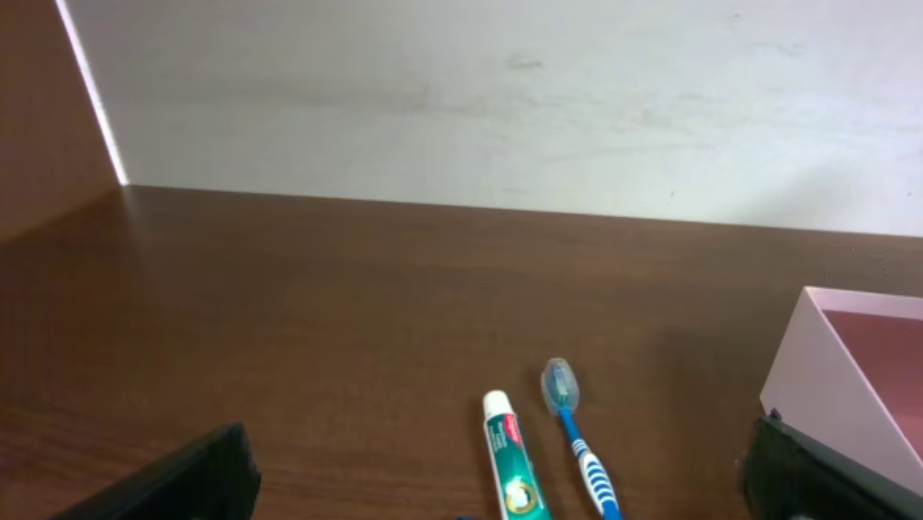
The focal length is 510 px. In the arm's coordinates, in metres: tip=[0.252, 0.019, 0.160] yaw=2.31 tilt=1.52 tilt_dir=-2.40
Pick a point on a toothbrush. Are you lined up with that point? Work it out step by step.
Toothbrush: pixel (559, 387)
Where the gripper would land if lowered vertically: below the picture
Error right in the picture ≈ 0.042 m
Error up in the picture ≈ 0.184 m
Picture right, in the arm's axes = (cos(yaw), sin(yaw)) = (cos(2.31), sin(2.31)) = (-0.674, 0.739)
Picture up, in the arm's axes = (-sin(yaw), cos(yaw)) = (-0.739, -0.674)
Move = error right * picture right + error up * picture up = 0.042 * (-0.674, 0.739) + 0.184 * (-0.739, -0.674) = (-0.164, -0.093) m
Target = tip + move = (0.252, 0.019) + (-0.164, -0.093) = (0.088, -0.074) m
Length of the move = sqrt((-0.164)^2 + (-0.093)^2) = 0.189 m
Lined up (within 0.02 m)? 0.189 >= 0.02, so no
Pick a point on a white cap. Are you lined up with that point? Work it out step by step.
White cap: pixel (496, 406)
Where the gripper would land if lowered vertically: below the picture
Error right in the picture ≈ 0.002 m
Error up in the picture ≈ 0.164 m
Picture right, in the arm's axes = (cos(yaw), sin(yaw)) = (cos(2.31), sin(2.31)) = (-0.674, 0.739)
Picture up, in the arm's axes = (-sin(yaw), cos(yaw)) = (-0.739, -0.674)
Move = error right * picture right + error up * picture up = 0.002 * (-0.674, 0.739) + 0.164 * (-0.739, -0.674) = (-0.123, -0.109) m
Target = tip + move = (0.252, 0.019) + (-0.123, -0.109) = (0.129, -0.090) m
Length of the move = sqrt((-0.123)^2 + (-0.109)^2) = 0.164 m
Lined up (within 0.02 m)? 0.164 >= 0.02, so no
